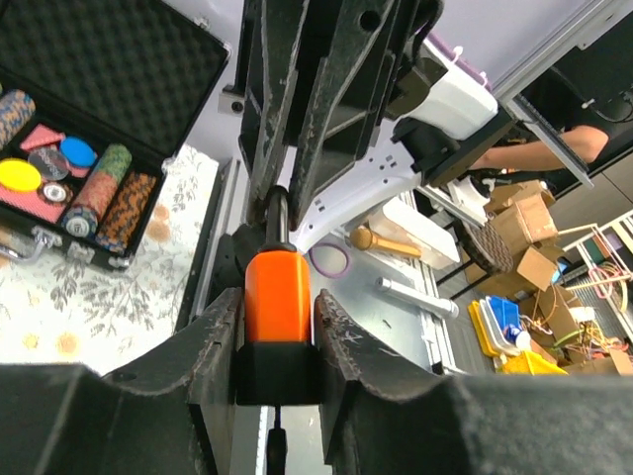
Operator: Taking depth into account, what's the distance between point (213, 398) and the orange padlock at (277, 287)? Reply in plain English.
Robot: They're about 4.4 cm apart.
Operator: what is distance of point (466, 175) to the camera
Reply in plain English.
Robot: It's 148.4 cm away.
Operator: Can you see whether the orange padlock at (277, 287) or point (58, 87) is farther from the camera? Reply in plain English.
Robot: The farther one is point (58, 87).
Operator: Which sits further from the lens, point (213, 398) or point (550, 349)? Reply in plain English.
Robot: I think point (550, 349).
Operator: How distant is point (466, 175) from point (58, 87)? Reply in plain English.
Robot: Around 125.2 cm.
Operator: How far does the camera sit from point (307, 360)? Reply in plain English.
Robot: Somewhere near 11.3 cm.
